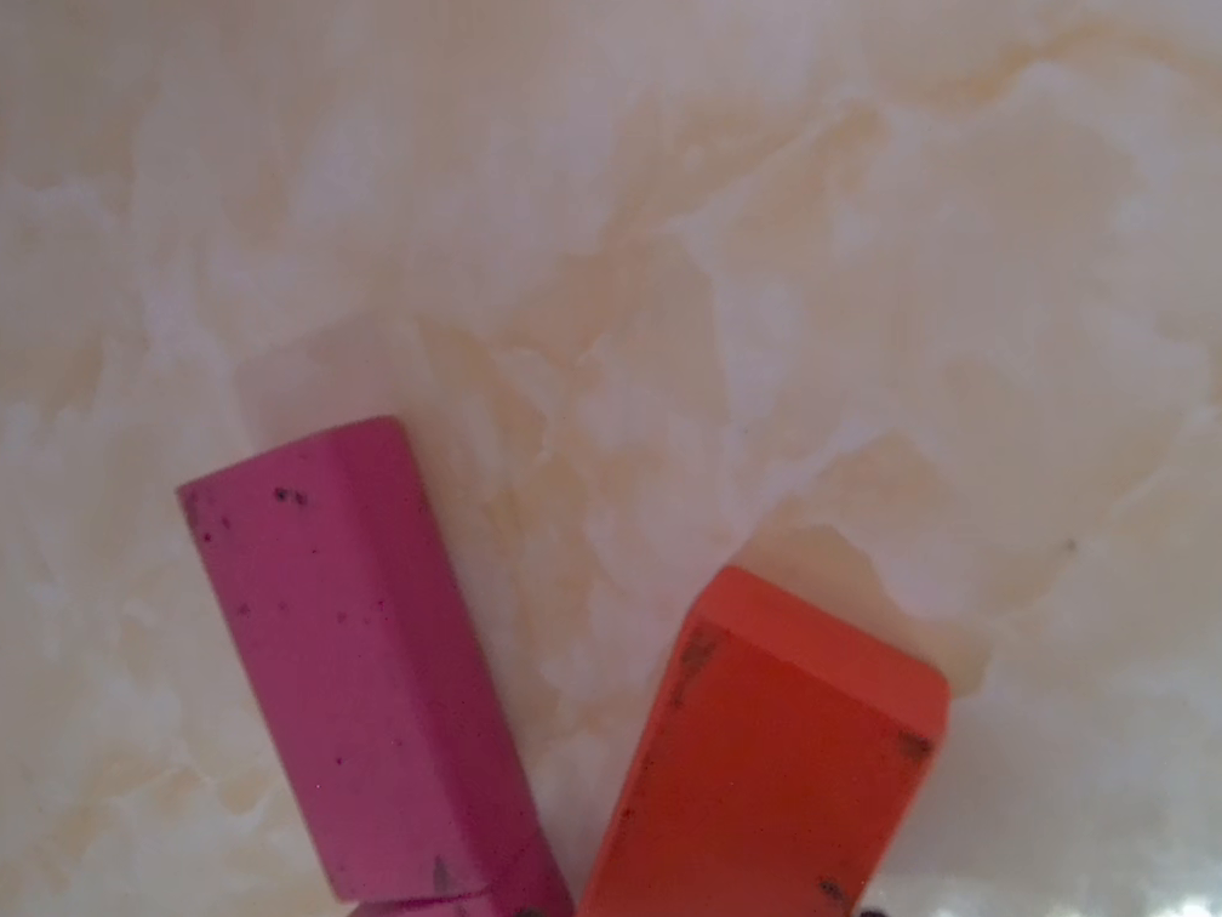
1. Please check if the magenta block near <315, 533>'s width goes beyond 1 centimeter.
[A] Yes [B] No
A
